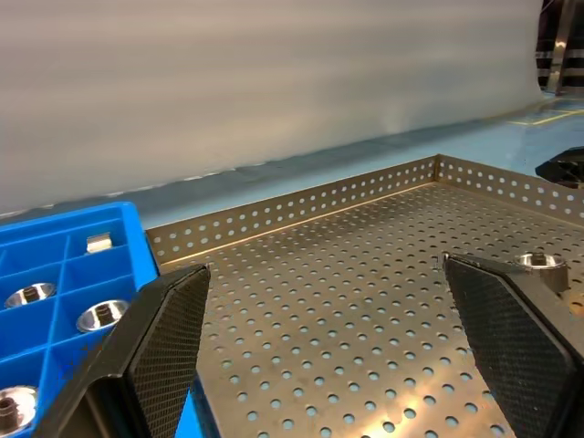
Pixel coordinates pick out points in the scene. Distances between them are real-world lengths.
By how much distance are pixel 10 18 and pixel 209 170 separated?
0.983ft

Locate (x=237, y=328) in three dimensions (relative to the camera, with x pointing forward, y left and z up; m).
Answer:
(0.260, 0.041, -0.078)

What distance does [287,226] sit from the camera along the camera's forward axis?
39.4cm

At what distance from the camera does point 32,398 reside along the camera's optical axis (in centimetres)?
18.6

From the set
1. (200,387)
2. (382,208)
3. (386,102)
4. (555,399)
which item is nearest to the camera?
(555,399)

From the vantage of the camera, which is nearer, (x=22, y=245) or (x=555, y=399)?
(x=555, y=399)

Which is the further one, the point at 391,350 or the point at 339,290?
the point at 339,290

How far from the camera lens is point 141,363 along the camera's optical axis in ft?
0.205

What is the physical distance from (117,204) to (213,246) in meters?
0.101

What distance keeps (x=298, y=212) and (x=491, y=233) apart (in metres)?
0.198

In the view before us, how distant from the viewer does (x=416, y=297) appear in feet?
0.900

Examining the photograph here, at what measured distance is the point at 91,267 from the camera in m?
0.288

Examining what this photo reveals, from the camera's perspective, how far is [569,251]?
12.47 inches

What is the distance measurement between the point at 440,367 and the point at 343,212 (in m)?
0.224

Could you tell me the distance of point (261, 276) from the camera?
0.315 meters

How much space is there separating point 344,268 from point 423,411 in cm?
14.1

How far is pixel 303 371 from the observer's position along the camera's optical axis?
0.726 ft

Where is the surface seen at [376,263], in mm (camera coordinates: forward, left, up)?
(319, -73, -38)

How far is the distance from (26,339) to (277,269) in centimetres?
19.1

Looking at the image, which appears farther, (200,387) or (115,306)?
(115,306)

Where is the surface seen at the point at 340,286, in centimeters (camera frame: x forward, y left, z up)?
(29.3, -3.8, -5.4)

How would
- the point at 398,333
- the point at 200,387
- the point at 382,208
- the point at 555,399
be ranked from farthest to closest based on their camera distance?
the point at 382,208 > the point at 398,333 > the point at 200,387 > the point at 555,399

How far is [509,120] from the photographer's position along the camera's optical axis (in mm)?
807
